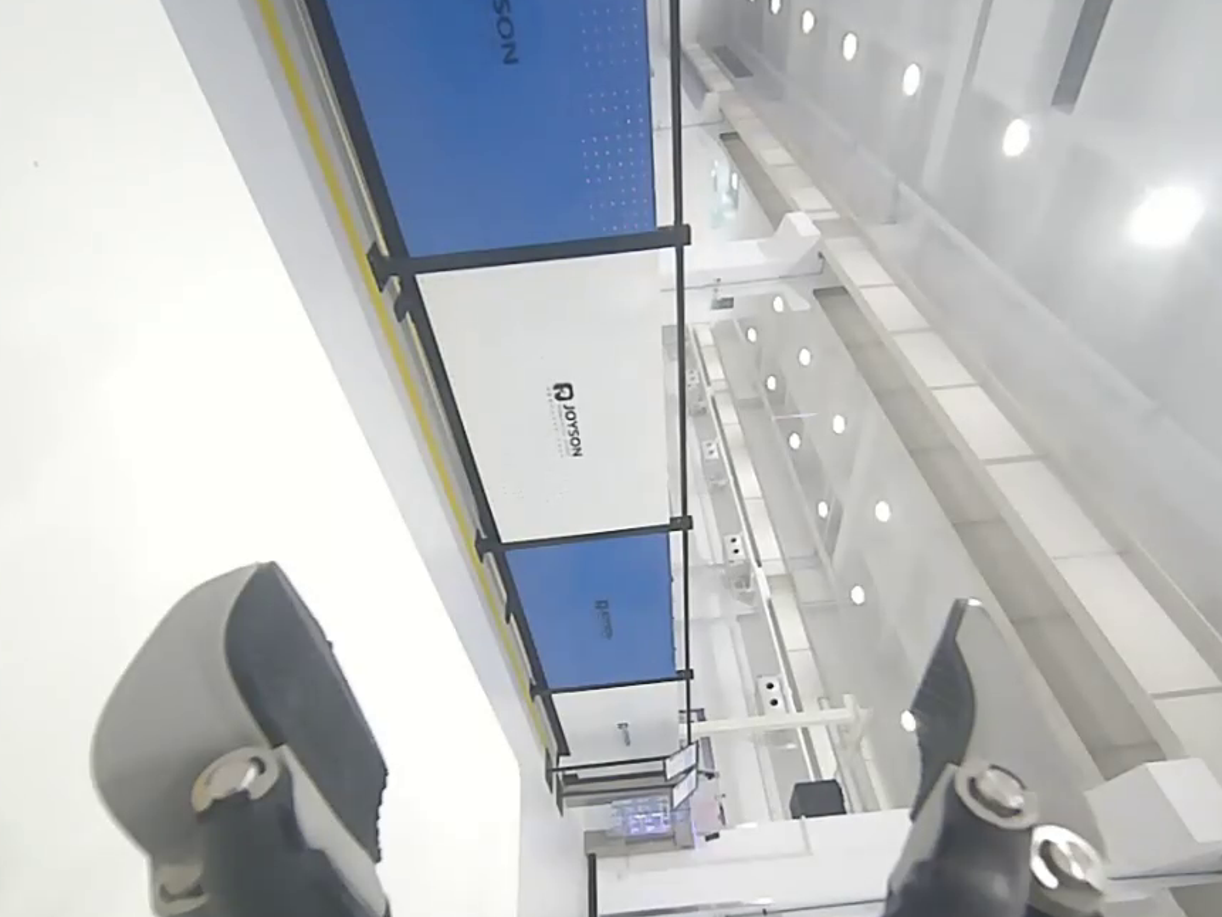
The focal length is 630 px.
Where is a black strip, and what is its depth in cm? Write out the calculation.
Position in the image: (659, 237)
Edges: (386, 269), (691, 234)
Span in pixels = sqrt((691 - 386)**2 + (269 - 234)**2) = 307 px
Real span ~ 82.3 cm
Depth = focal length * real span / span in pixels = 630 * 82.3 / 307 = 168.9 cm
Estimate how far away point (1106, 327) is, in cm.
347.2
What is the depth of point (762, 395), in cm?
617.2
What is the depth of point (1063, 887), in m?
0.08
